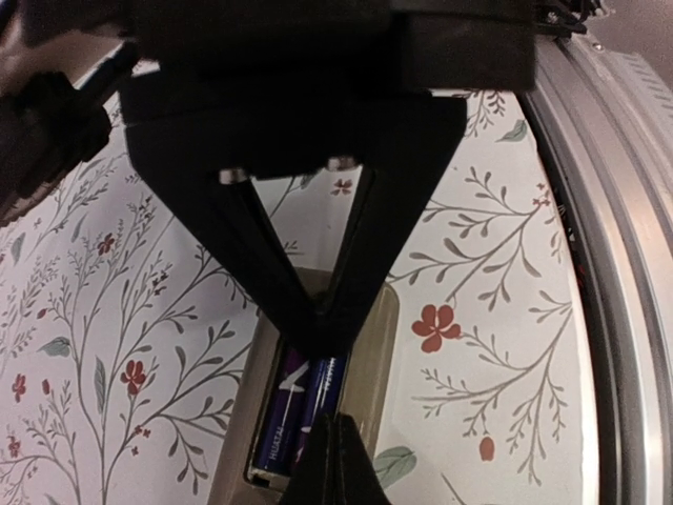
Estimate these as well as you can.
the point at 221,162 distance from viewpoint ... 6.3 cm
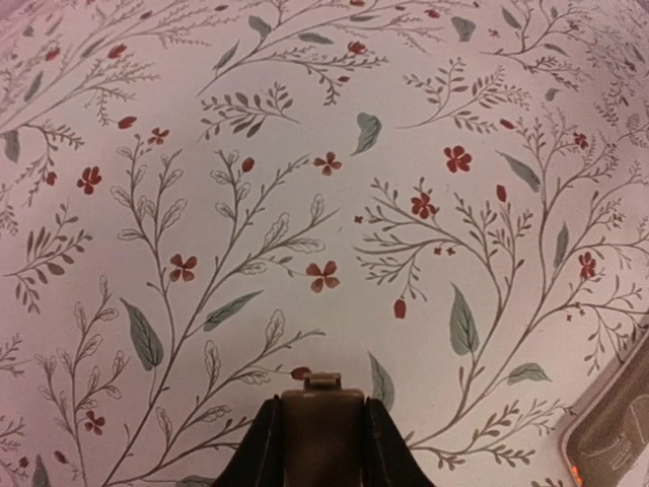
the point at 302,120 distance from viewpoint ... 17.2 cm
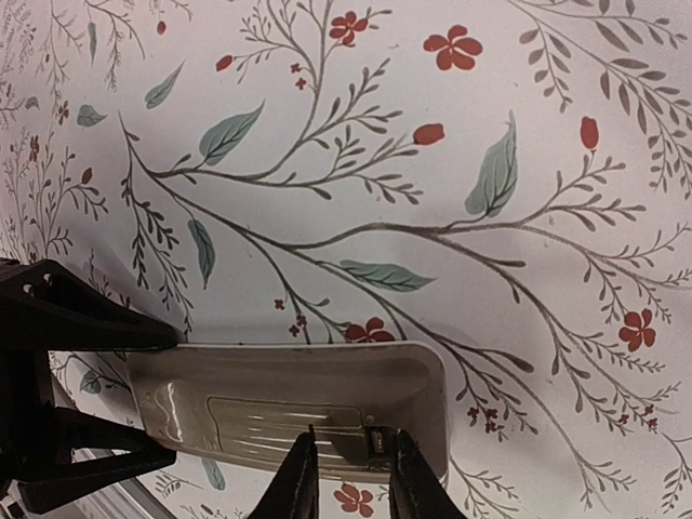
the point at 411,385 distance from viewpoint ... 9.6 cm
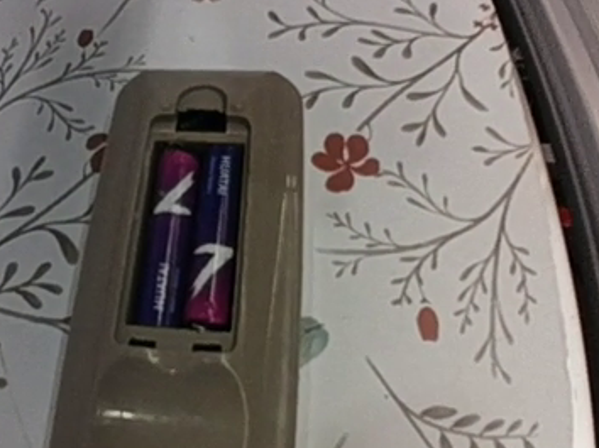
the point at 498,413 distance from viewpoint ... 12.7 cm
